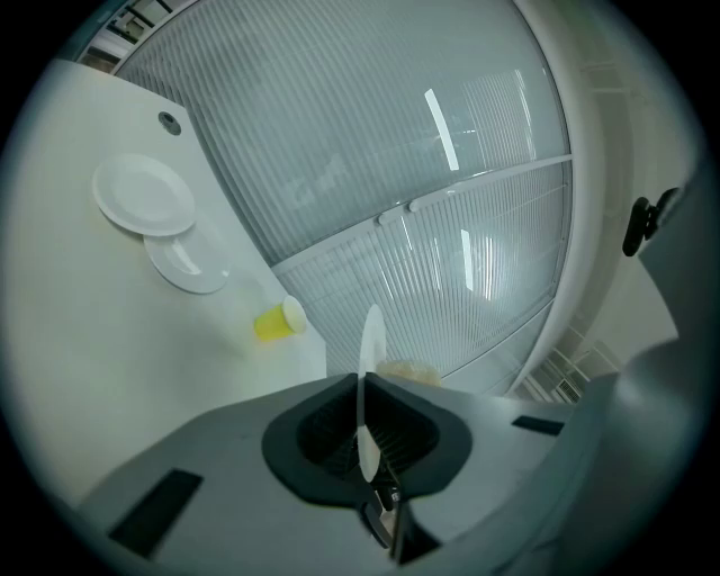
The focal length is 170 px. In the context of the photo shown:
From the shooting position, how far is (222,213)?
10.63 inches

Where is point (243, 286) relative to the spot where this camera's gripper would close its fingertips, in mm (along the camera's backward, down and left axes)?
(-163, -51, 220)

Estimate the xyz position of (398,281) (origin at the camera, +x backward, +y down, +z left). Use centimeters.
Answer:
(-56.6, -1.1, -13.2)

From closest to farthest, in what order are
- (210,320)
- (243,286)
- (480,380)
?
(210,320) < (243,286) < (480,380)

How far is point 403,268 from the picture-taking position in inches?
21.45

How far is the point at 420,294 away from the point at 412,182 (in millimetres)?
380

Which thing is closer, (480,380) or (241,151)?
(241,151)

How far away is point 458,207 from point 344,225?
37.0 cm

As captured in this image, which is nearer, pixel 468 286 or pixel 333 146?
pixel 333 146

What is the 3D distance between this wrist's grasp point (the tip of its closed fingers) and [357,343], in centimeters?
59.3

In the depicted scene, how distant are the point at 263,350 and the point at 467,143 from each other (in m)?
0.750

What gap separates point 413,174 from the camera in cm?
41.0

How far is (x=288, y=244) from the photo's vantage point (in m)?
0.443

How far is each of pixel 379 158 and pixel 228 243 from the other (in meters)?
0.405

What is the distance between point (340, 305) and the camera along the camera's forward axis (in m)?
0.570

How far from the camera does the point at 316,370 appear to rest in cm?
39.7

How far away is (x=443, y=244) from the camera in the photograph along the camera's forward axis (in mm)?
529

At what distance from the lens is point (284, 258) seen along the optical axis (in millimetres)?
449

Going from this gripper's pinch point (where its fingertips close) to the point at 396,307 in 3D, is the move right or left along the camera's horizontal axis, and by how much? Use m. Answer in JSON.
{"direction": "right", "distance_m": 0.128}

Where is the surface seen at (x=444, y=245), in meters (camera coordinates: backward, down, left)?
(-0.531, -0.133, -0.288)

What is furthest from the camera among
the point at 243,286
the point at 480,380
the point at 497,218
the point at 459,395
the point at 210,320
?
the point at 480,380

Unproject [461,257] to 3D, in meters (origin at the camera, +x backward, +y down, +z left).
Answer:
(-0.564, -0.103, -0.375)

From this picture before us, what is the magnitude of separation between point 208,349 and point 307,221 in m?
0.367

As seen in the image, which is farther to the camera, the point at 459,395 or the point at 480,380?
the point at 480,380

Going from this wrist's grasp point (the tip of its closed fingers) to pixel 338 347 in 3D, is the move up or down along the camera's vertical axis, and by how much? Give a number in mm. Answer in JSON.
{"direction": "down", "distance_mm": 200}

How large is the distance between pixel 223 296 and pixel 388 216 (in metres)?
0.414

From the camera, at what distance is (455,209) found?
475 millimetres
